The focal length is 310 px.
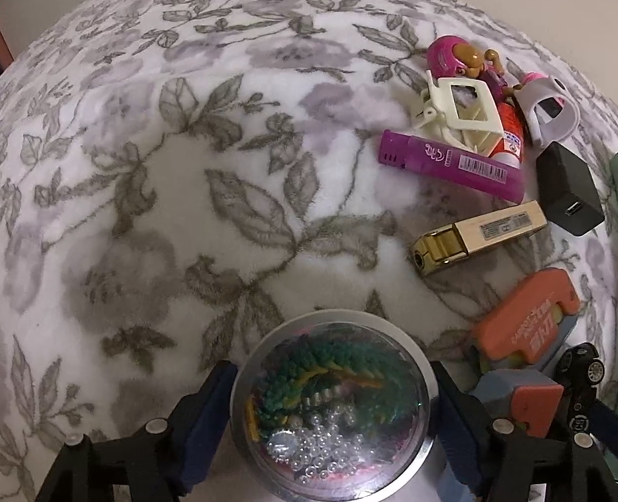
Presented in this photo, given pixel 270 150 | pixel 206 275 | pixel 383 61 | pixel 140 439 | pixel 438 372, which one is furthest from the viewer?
pixel 383 61

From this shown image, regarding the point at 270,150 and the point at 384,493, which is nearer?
the point at 384,493

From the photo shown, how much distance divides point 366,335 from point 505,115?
0.569 feet

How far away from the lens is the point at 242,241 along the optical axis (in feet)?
0.445

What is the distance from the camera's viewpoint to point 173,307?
123 mm

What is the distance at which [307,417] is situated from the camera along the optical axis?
85mm

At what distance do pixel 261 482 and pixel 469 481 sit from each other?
6.4 cm

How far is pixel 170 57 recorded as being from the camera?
0.190 m

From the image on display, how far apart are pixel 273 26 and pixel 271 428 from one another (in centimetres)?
27.5

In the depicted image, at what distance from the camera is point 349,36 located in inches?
7.97

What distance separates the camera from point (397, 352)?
0.302 feet

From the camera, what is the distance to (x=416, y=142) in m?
0.144

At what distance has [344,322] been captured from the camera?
9.7cm

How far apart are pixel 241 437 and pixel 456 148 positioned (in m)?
0.161

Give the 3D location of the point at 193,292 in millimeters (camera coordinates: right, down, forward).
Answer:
(-51, 17, 126)

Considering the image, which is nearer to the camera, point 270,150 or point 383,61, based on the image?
point 270,150

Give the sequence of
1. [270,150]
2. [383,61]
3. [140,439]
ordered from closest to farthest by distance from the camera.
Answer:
1. [140,439]
2. [270,150]
3. [383,61]

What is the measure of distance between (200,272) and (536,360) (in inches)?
6.19

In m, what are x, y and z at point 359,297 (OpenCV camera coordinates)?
(0.022, 0.020, 0.128)

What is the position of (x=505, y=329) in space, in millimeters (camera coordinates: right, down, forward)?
(82, 31, 105)

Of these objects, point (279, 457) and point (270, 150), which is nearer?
point (279, 457)

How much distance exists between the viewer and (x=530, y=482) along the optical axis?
0.039 metres
